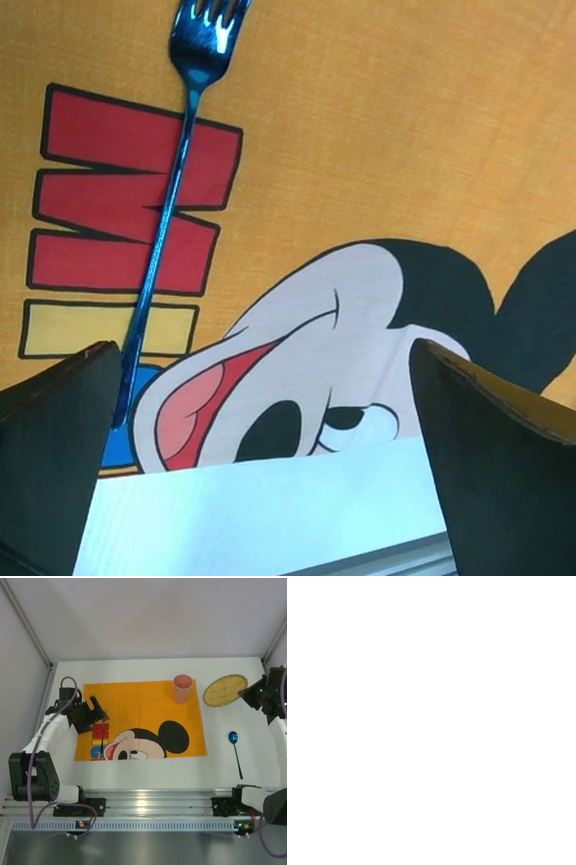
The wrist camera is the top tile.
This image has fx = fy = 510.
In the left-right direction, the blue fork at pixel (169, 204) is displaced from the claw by 4 cm left.
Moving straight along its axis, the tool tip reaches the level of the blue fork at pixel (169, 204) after 7 cm.
